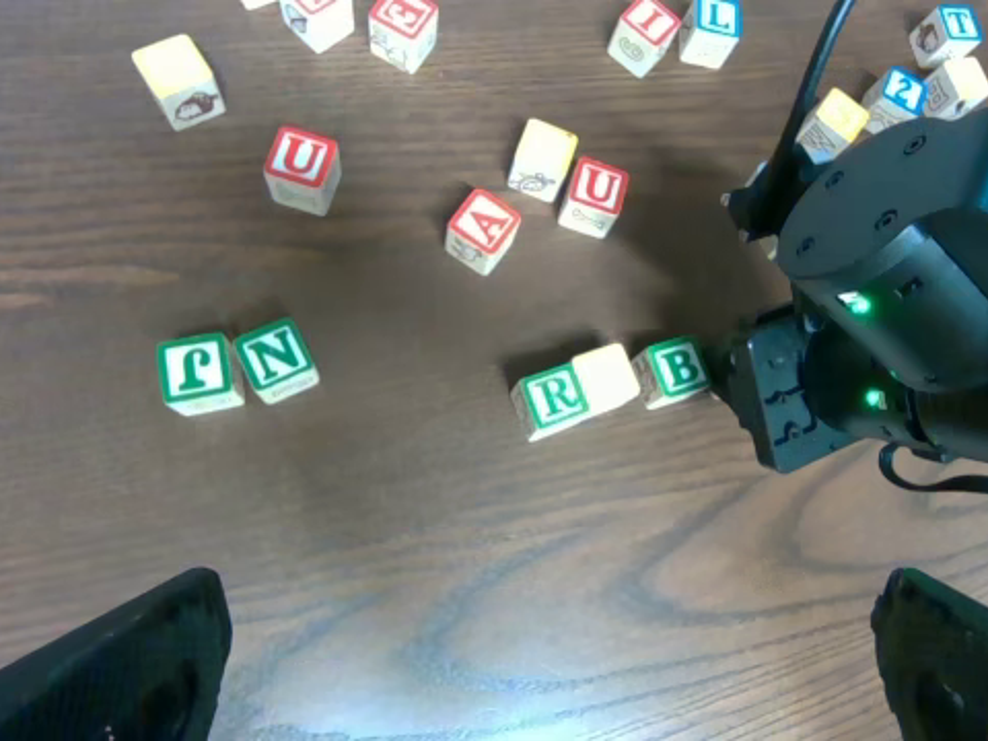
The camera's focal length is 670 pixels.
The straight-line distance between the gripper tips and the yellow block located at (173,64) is thirty-seven centimetres.
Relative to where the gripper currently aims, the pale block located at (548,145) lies zero centimetres to the right and two centimetres up.
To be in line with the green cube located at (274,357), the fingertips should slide thirteen centimetres to the left.
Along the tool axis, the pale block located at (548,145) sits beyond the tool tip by thirty-two centimetres.
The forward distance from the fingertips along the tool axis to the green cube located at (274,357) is twenty-two centimetres.
